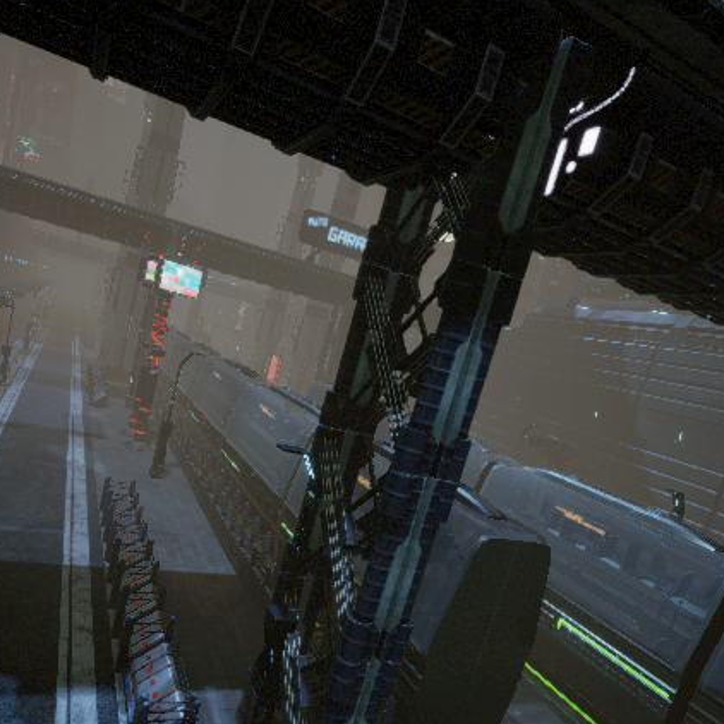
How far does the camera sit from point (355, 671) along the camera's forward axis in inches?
310

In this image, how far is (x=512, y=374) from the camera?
146 feet

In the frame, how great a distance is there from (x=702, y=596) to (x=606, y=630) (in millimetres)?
2504

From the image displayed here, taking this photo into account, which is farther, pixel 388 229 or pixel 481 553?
pixel 481 553

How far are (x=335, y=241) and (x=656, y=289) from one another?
2610 cm

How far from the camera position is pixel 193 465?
23.2 metres

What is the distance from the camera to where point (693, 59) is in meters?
8.02

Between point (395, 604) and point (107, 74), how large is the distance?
27.3 feet

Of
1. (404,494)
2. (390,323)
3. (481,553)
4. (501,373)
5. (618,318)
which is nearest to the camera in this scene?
(404,494)

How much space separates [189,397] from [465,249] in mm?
27352

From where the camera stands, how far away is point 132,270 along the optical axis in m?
41.8

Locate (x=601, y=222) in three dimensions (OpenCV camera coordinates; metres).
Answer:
(3.48, -2.01, 9.03)

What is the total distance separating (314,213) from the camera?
115 ft

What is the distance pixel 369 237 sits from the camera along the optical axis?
1001 centimetres

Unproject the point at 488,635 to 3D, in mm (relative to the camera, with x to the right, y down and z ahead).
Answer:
(2544, 5640, 11128)

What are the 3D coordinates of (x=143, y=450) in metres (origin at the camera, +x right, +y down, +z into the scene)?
(-10.90, 4.40, 25.76)

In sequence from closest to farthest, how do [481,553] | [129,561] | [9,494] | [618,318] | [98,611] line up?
1. [481,553]
2. [98,611]
3. [129,561]
4. [9,494]
5. [618,318]

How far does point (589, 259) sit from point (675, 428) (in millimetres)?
26660

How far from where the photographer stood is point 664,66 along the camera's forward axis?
8.28 m

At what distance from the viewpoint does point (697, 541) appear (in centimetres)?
1466

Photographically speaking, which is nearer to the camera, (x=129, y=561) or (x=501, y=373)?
(x=129, y=561)

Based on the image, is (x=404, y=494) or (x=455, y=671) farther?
(x=455, y=671)

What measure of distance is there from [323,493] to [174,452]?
18888mm
